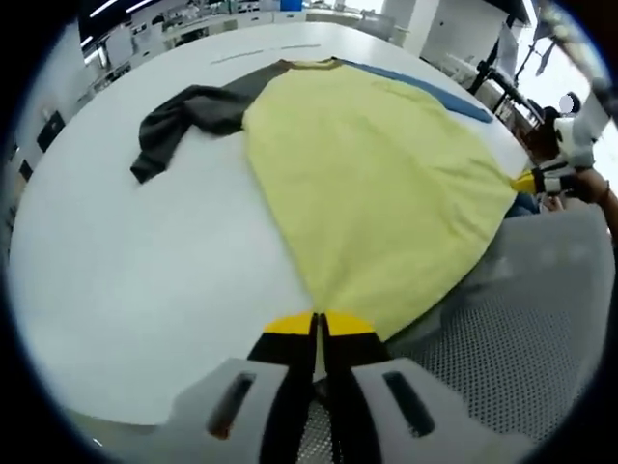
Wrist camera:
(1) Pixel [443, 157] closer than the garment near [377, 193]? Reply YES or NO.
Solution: NO
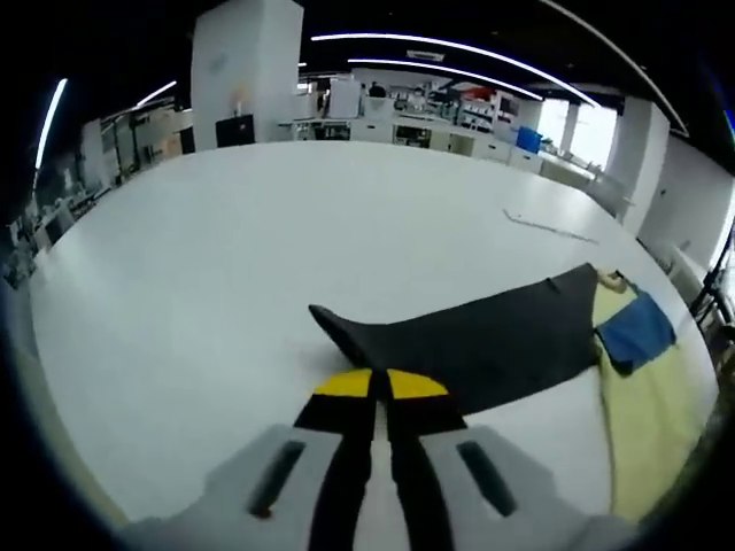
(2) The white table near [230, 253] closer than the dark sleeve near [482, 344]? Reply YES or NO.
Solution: NO
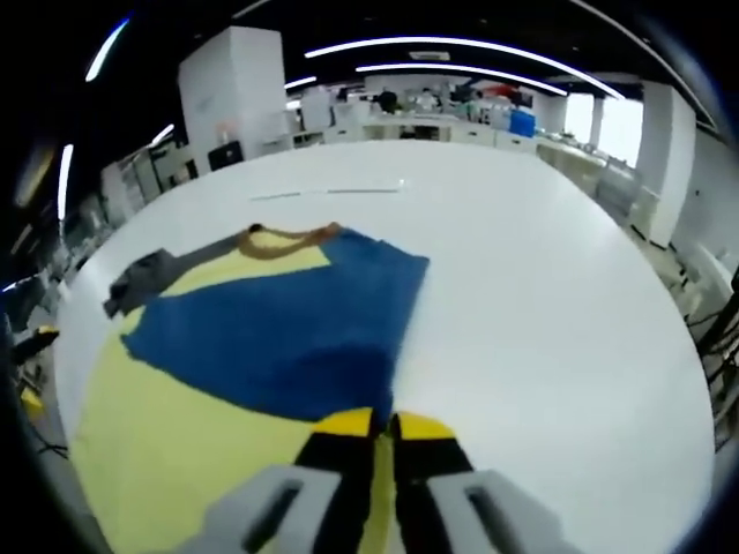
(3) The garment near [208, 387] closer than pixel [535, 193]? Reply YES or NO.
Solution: YES
